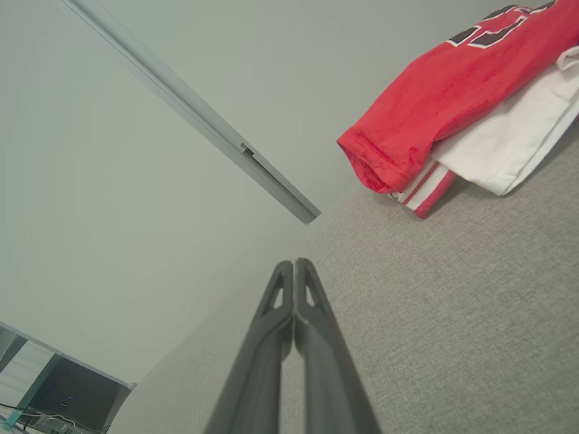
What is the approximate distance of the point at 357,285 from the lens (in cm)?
26.1

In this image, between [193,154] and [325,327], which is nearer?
[325,327]

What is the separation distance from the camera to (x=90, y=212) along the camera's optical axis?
789mm

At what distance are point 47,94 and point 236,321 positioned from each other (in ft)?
2.214

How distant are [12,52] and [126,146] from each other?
28.2 centimetres

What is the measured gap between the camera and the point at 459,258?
203 mm

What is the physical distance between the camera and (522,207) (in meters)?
0.195

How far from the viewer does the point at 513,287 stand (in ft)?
0.539

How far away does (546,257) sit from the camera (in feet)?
0.534

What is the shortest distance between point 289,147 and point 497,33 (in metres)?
0.485

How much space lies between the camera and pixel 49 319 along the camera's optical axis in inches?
37.29

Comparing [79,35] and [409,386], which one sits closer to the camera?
[409,386]

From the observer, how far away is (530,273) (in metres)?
0.163

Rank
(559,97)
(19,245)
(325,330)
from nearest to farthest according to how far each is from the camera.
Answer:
1. (325,330)
2. (559,97)
3. (19,245)

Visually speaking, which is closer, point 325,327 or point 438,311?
point 325,327

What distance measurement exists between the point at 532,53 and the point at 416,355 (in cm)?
23.1

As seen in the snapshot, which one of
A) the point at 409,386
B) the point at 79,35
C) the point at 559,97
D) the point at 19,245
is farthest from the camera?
the point at 19,245

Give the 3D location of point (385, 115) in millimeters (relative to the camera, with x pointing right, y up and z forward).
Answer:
(96, 102, 308)

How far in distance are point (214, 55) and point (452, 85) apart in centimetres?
51.6

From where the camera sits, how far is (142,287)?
0.900m

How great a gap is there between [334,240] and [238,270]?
576 millimetres

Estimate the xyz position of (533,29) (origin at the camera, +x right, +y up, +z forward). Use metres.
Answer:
(0.188, 0.145, 0.232)

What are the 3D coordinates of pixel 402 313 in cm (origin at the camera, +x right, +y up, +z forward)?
(8.0, -6.8, 20.5)
